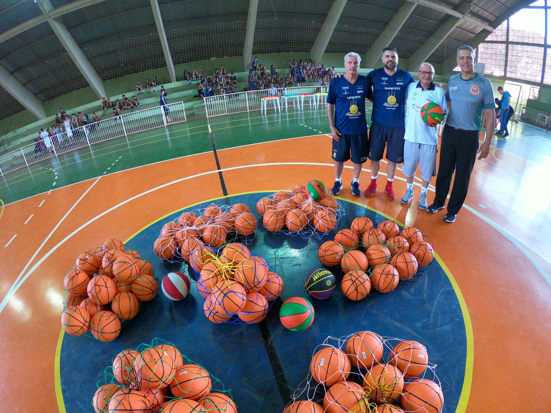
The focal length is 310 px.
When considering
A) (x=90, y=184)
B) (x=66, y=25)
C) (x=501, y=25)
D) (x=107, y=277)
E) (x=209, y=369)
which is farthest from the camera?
(x=501, y=25)

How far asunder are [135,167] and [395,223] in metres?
8.60

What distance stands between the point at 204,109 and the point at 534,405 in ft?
67.9

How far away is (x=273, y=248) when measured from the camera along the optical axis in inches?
213

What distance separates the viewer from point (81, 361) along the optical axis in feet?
12.6

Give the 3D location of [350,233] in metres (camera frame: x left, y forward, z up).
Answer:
(-1.23, 5.06, -0.45)

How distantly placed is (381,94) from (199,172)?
5.44 metres

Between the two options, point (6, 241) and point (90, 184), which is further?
point (90, 184)

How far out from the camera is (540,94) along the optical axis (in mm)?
22094

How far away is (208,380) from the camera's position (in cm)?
310

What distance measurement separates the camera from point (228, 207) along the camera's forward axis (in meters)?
6.45

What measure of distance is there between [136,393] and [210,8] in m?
24.2

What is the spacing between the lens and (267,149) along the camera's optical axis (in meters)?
10.4

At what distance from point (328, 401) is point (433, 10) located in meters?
30.5

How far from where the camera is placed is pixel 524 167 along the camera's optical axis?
26.4ft

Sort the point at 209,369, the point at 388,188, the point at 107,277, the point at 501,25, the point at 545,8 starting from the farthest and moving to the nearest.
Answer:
the point at 501,25 → the point at 545,8 → the point at 388,188 → the point at 107,277 → the point at 209,369

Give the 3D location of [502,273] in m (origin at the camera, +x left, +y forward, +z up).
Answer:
(-3.39, 4.59, -1.00)

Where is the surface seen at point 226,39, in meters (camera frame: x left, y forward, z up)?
(3.88, 24.27, 13.21)

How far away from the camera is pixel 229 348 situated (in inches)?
149

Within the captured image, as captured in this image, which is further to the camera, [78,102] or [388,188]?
[78,102]

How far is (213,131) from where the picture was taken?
14.0 meters

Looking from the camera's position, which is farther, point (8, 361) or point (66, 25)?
point (66, 25)

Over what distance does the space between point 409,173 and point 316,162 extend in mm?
3207
